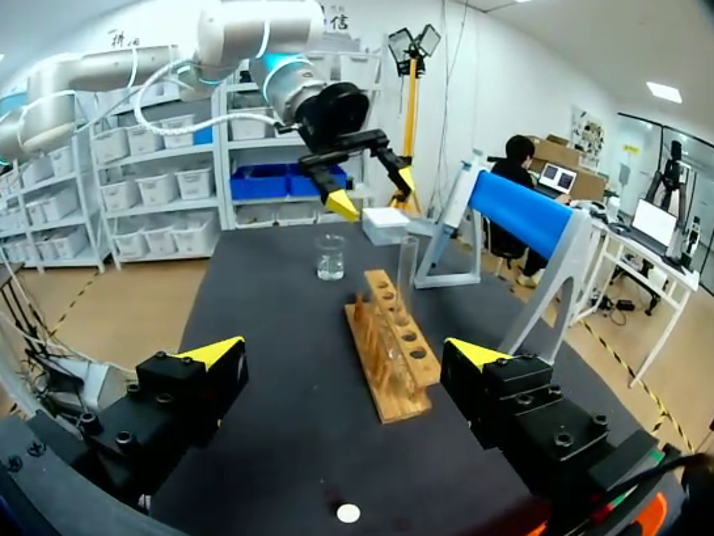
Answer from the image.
Q: Which one's nearer, the surface at [460, 54] or the surface at [286, 361]? Use a full sentence.
A: Of the surface at [286, 361] and the surface at [460, 54], the one nearer the lens is the surface at [286, 361].
Q: Which has the larger distance to the camera, the surface at [427, 334] or the surface at [346, 177]? Use a full sentence.
A: Looking at the surface at [427, 334] and the surface at [346, 177], the one further back is the surface at [346, 177].
Q: What's the front-to-back distance from the surface at [278, 233] to the surface at [122, 277], relative to the camera? Use a full sentence.
A: The offset in depth of the surface at [122, 277] relative to the surface at [278, 233] is 93cm.
